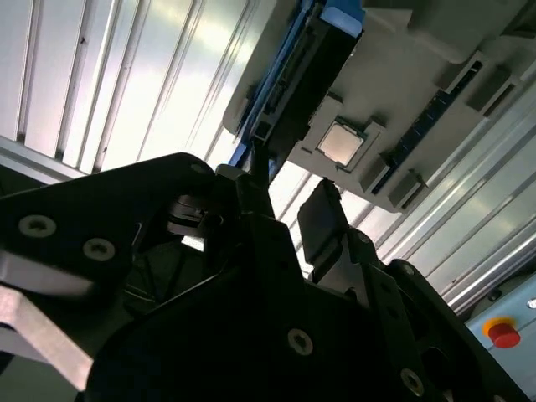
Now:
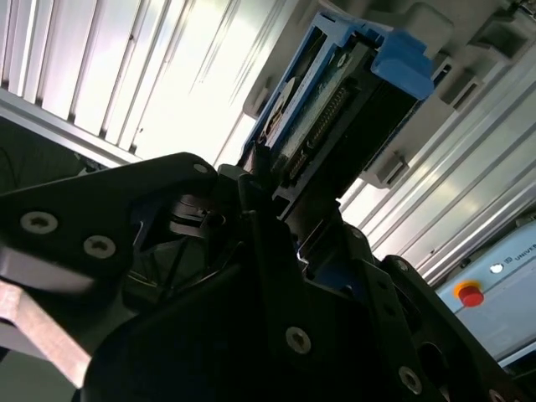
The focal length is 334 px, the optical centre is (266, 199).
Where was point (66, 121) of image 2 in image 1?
[15, 141]
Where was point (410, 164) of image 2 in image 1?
[428, 182]
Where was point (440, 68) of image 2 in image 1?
[467, 66]
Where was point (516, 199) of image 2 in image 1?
out of view
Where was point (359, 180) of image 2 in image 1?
[368, 203]
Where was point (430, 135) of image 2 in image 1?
[453, 148]
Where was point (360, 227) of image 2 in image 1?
hidden
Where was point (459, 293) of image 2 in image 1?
[489, 331]
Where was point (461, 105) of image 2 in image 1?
[493, 111]
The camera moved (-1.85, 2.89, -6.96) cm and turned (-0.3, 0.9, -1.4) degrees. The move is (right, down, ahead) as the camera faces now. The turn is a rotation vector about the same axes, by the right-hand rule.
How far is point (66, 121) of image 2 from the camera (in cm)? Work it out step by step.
Match in image 1: (15, 141)
Lens distortion: small
With the camera's turn undone = (15, 141) rotated by (0.3, -0.9, 1.4) degrees = (8, 132)
Disparity in x = 8 − 66 = -58 px
Pixels from centre = 8 − 266 = -258 px
Depth = (focal length × move right − pixels from centre × move ahead) ÷ disparity = (334 × (-1.85) − (-258) × (-6.96)) ÷ (-58) = (-617.9 − 1795.68) ÷ (-58) = -2413.58 ÷ (-58) = 41.6 cm
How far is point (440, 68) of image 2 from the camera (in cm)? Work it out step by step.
Match in image 1: (467, 66)
Lens distortion: small
With the camera's turn undone = (467, 66) rotated by (0.3, -0.9, 1.4) degrees = (463, 70)
Disparity in x = 463 − 440 = 23 px
Pixels from centre = 463 − 266 = 197 px
Depth = (focal length × move right − pixels from centre × move ahead) ÷ disparity = (334 × (-1.85) − 197 × (-6.96)) ÷ 23 = (-617.9 − (-1371.12)) ÷ 23 = 753.22 ÷ 23 = 32.7 cm
